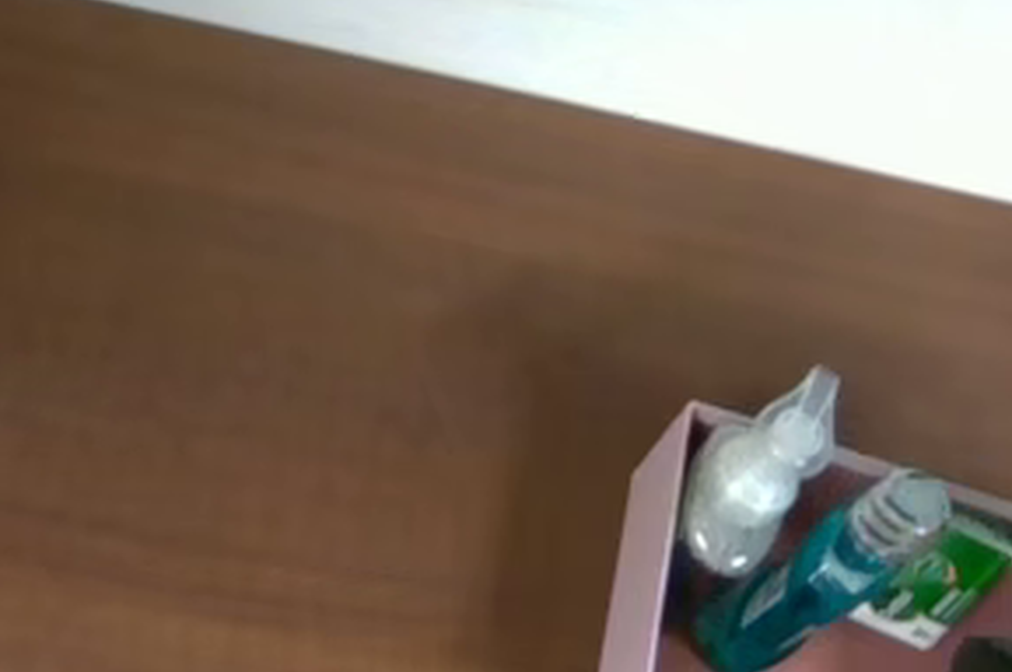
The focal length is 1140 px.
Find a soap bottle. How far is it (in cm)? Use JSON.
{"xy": [765, 456], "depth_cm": 52.0}
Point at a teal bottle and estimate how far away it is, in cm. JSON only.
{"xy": [873, 533], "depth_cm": 49.7}
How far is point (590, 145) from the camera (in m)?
0.818
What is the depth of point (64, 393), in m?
0.641
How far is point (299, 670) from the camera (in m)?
0.580
